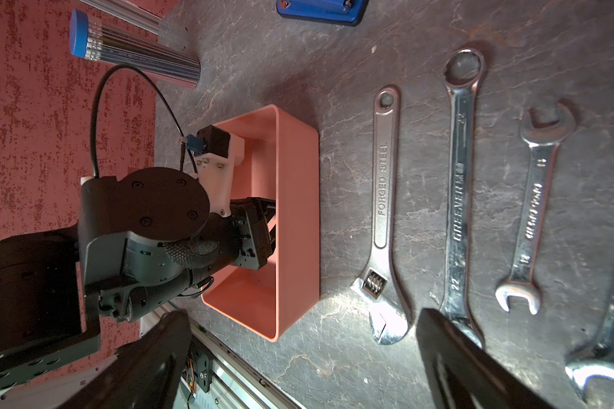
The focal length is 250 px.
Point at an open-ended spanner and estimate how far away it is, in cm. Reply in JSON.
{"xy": [544, 139], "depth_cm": 18.7}
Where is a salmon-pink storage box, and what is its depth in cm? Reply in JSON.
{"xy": [268, 296], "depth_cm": 35.1}
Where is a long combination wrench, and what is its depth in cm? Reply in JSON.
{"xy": [463, 71], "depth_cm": 22.2}
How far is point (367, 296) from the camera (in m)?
0.264
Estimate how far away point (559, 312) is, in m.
0.182
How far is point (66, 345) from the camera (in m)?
0.162
